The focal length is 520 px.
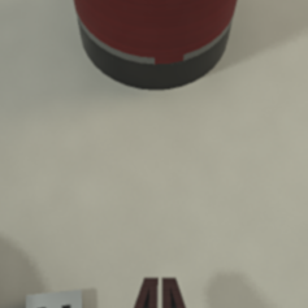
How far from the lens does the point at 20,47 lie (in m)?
0.175

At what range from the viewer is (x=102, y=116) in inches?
6.45

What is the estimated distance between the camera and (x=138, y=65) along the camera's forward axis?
156 millimetres

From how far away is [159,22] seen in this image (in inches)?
5.41

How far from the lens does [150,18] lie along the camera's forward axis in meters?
0.136

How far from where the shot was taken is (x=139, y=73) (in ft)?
0.525

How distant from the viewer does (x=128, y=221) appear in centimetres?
14.9

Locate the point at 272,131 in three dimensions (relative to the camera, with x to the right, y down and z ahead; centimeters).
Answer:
(3.7, -0.7, 16.2)

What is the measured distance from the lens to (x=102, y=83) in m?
0.169

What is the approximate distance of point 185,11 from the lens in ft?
0.442
